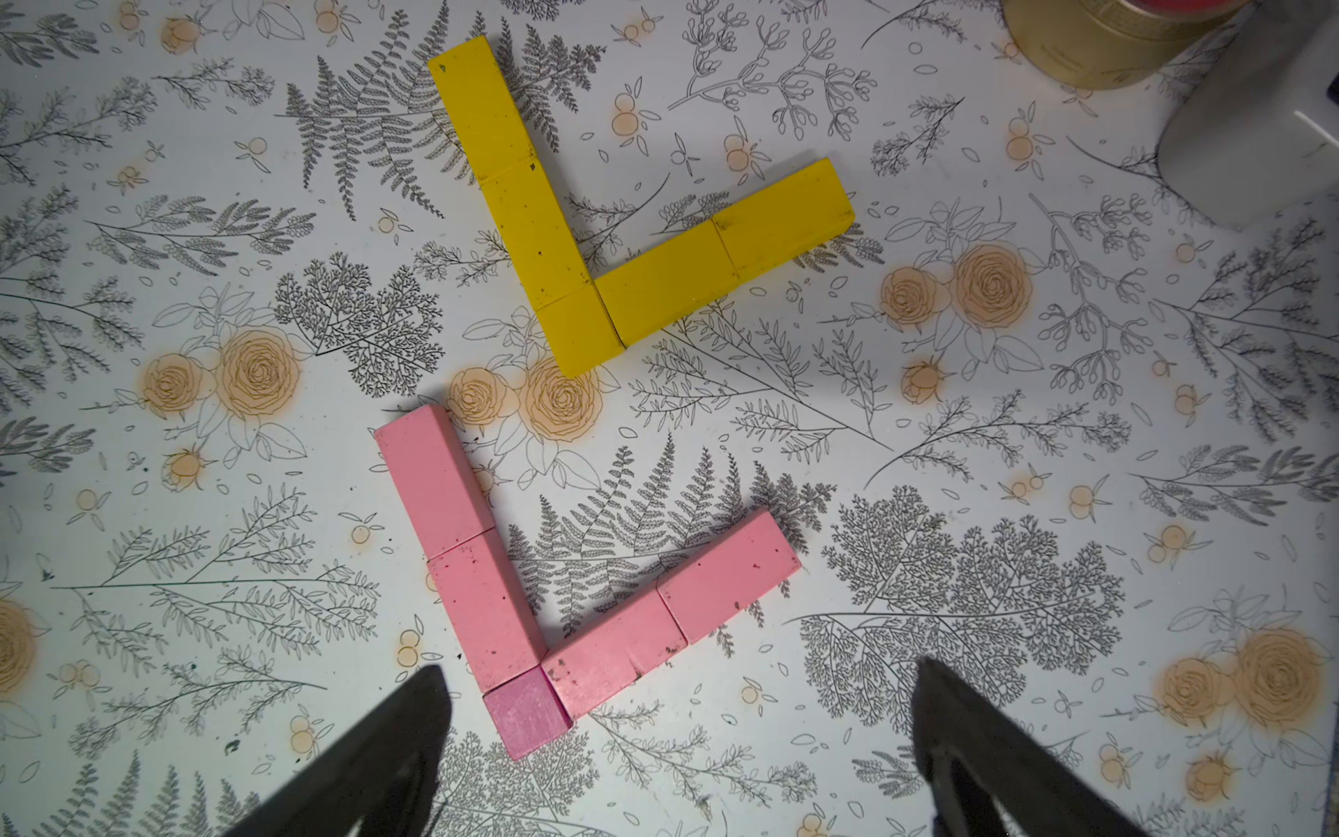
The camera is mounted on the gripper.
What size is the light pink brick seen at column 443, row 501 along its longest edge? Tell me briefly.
About 6.0 cm.

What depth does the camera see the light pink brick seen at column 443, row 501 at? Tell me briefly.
It's roughly 21.4 cm from the lens.

